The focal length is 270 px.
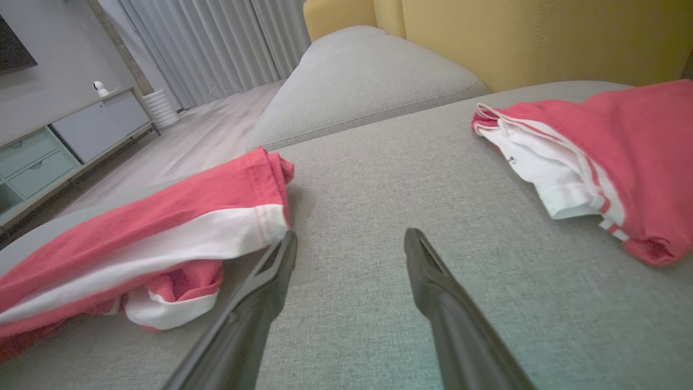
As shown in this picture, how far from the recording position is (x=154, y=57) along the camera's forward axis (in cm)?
315.4

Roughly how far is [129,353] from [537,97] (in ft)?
1.553

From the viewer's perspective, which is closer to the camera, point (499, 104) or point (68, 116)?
point (499, 104)

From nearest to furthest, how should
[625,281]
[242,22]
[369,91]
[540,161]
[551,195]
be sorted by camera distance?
1. [625,281]
2. [551,195]
3. [540,161]
4. [369,91]
5. [242,22]

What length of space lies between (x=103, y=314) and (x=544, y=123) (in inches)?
14.84

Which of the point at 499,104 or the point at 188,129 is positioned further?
the point at 188,129

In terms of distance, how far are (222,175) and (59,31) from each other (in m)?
3.358

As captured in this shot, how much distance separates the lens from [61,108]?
202.5 centimetres

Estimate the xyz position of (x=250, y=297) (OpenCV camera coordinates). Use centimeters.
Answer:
(-2.7, 2.3, 7.5)

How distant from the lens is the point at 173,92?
3408 mm

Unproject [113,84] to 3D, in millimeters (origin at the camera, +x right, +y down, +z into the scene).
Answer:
(-2287, -1303, 2519)

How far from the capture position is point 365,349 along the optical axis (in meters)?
0.138

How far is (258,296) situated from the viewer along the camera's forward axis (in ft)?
0.249

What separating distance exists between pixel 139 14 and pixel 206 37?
0.758 m

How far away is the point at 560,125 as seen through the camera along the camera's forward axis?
19.9cm

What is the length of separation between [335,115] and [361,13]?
2.284 metres

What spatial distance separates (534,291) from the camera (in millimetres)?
137

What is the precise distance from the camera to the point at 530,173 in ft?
0.593

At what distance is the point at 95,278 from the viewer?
167 millimetres

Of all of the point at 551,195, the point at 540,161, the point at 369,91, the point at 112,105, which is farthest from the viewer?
the point at 112,105

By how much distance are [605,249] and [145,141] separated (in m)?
3.454

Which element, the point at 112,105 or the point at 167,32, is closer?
the point at 112,105

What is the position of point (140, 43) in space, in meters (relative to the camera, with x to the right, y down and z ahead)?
(-2.395, -2.017, 2.973)
